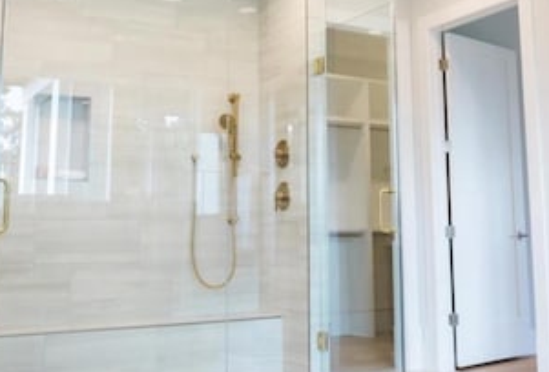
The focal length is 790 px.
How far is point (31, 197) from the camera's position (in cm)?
441

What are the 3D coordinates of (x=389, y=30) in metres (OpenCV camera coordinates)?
(0.63, -0.85, 4.23)

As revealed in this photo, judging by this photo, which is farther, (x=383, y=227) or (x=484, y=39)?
(x=484, y=39)

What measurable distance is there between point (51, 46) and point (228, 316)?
1803mm

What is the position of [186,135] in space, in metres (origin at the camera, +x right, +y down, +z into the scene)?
(-0.51, -0.30, 4.73)

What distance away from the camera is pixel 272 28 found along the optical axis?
4.59 metres

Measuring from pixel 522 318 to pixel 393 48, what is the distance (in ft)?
8.57

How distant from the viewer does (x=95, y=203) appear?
4592 mm

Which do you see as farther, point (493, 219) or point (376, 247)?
point (493, 219)

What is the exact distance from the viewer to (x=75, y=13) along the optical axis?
4.54 metres

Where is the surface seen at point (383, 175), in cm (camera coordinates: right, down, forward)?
(59, -6, 423)

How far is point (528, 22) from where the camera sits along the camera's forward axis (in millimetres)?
4618

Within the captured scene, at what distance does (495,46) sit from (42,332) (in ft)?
12.3

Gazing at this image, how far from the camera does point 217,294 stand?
4670mm

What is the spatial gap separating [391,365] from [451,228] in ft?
5.52

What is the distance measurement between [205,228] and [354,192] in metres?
0.96

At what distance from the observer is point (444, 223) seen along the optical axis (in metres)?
5.38

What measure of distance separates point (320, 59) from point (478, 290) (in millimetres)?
2180

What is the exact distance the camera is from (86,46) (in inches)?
181

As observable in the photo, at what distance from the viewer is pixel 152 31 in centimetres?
475

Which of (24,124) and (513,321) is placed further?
(513,321)
